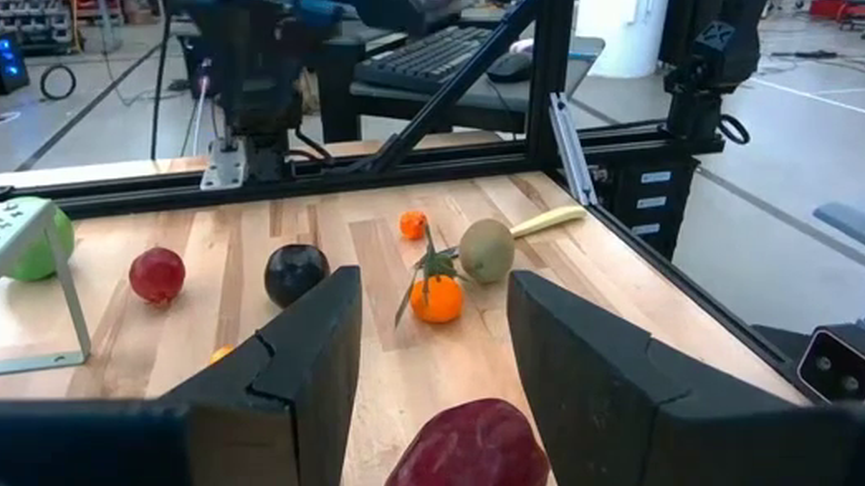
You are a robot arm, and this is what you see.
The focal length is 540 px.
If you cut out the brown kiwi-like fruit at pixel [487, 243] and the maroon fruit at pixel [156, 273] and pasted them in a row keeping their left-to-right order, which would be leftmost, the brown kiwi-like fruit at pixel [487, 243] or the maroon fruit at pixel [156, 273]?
The maroon fruit.
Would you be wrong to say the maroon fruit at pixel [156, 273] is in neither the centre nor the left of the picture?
Yes.
